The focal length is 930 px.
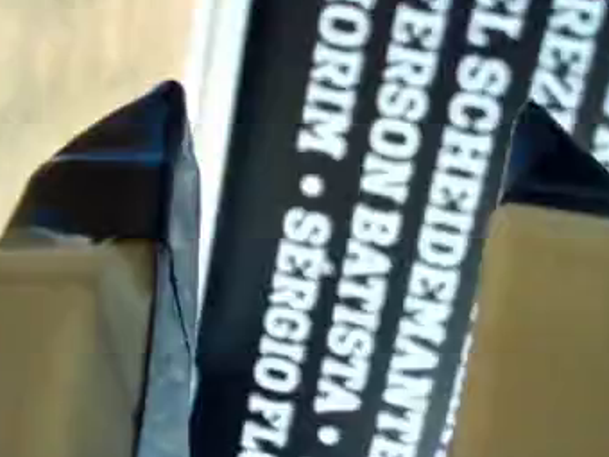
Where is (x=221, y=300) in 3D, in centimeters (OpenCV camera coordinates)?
(-5.7, 4.9, 64.3)

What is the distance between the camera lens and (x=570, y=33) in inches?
21.55

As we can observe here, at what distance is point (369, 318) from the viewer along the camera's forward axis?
2.045 feet

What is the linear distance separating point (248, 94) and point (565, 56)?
0.650 feet

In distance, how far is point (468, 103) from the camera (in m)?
0.571

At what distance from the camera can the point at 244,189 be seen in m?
0.618

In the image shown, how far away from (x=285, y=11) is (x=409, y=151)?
0.117 m

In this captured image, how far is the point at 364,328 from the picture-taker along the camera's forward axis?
0.626m

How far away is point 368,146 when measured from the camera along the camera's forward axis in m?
0.592

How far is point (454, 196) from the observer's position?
58.9cm

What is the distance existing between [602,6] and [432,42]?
10.1 centimetres

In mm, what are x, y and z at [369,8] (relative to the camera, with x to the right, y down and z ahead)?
(40, -135, 569)

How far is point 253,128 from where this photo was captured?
23.82 inches

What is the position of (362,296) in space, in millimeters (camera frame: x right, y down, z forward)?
(39, 45, 620)

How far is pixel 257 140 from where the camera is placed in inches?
23.90
